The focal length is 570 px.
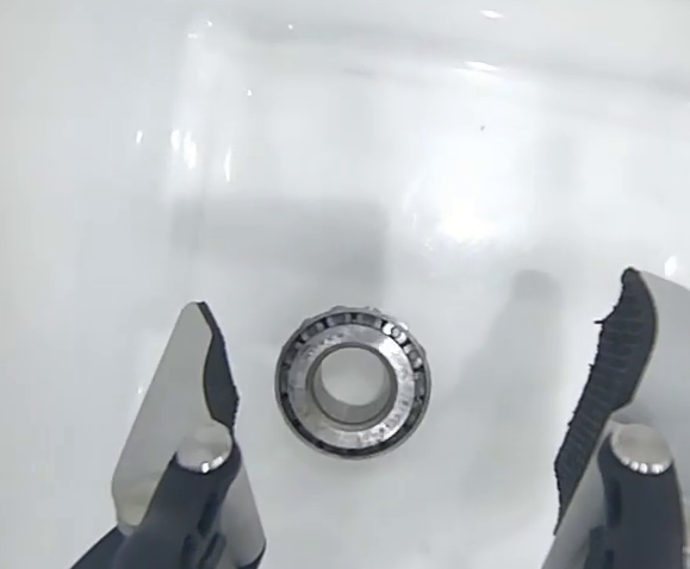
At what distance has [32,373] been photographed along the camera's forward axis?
0.524 feet

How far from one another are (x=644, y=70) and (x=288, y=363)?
0.371ft

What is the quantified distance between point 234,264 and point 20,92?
6.9 centimetres

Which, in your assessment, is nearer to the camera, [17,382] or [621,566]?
[621,566]

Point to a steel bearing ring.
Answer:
(352,382)

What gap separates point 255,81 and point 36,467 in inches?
4.77

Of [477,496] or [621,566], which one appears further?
[477,496]

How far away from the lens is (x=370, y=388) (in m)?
0.139

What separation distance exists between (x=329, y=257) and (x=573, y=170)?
67 mm

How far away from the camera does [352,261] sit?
15.0cm

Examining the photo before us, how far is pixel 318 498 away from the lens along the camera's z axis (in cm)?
15.7

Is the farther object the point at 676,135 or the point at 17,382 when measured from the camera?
the point at 17,382

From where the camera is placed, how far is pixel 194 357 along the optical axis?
103 mm

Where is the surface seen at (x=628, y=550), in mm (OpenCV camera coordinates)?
(35, 33, 66)

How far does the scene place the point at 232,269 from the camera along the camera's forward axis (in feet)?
0.500

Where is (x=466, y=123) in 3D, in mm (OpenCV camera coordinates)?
(30, -41, 143)

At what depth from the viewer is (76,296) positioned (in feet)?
0.514

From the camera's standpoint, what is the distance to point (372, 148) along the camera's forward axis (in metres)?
0.146
